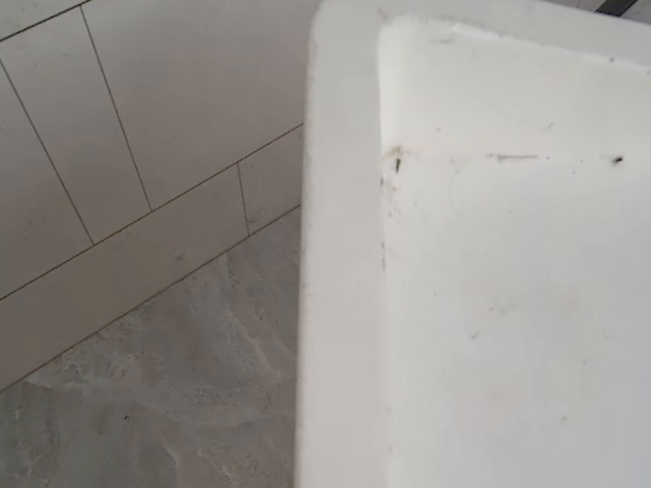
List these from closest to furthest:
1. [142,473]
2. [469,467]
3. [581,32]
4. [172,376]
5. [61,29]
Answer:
[469,467], [581,32], [61,29], [142,473], [172,376]

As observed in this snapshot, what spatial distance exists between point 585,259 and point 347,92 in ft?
0.213

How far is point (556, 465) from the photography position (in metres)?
0.113

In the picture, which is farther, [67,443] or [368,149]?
[67,443]

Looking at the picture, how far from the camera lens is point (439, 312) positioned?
131mm

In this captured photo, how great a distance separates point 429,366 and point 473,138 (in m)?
0.057

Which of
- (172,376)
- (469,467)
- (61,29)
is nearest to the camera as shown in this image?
(469,467)

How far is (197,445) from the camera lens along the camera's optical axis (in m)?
0.355

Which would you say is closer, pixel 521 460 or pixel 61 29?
pixel 521 460

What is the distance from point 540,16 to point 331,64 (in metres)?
0.054

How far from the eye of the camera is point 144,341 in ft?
1.280

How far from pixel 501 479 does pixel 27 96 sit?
0.266m

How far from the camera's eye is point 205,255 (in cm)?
42.0

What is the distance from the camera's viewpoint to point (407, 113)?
0.490 ft

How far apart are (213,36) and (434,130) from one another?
0.709 ft

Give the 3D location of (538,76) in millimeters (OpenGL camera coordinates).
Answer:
(50, 35, -148)

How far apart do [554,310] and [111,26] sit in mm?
245

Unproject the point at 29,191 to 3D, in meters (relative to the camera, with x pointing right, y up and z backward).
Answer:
(-0.146, 0.021, -0.320)

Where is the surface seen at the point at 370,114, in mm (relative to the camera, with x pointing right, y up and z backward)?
(9, 22, -125)

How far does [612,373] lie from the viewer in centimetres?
12.4

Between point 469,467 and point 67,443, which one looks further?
point 67,443

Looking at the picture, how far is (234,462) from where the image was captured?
349 millimetres

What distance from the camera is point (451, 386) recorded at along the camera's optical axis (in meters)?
0.122
